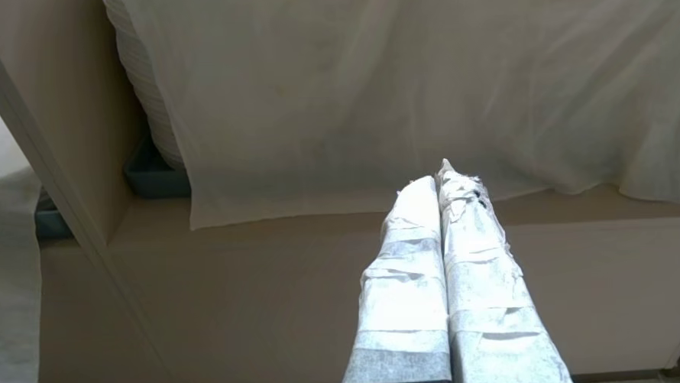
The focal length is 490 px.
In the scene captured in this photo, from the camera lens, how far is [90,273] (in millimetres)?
654

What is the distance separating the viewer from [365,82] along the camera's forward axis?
0.582 meters

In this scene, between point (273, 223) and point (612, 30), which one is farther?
point (273, 223)

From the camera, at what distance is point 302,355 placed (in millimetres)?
762

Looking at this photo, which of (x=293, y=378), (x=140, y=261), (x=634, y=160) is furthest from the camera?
(x=293, y=378)

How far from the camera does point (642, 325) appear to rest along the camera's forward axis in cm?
69.8

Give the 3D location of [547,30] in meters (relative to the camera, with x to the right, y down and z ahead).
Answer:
(0.232, -0.180, 0.533)

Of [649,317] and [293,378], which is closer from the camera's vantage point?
[649,317]

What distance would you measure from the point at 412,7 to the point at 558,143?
0.251 meters

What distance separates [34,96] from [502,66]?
494mm

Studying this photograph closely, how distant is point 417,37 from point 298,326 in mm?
429

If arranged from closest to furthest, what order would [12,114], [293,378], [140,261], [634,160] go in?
[12,114] → [634,160] → [140,261] → [293,378]

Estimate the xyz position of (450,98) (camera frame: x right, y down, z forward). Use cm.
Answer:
(13.3, -11.0, 58.3)

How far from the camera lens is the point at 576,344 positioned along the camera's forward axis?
2.390 feet

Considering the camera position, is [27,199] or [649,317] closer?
[27,199]

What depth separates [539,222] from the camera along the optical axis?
0.587 m

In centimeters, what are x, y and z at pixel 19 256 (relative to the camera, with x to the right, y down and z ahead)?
(-38.3, 7.9, 63.2)

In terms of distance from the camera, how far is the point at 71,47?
1.916 feet

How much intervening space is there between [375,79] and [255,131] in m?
0.159

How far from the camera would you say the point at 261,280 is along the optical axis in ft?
2.152

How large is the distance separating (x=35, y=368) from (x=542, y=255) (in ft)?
2.240

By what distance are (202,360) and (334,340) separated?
210 mm

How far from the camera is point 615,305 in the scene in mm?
669
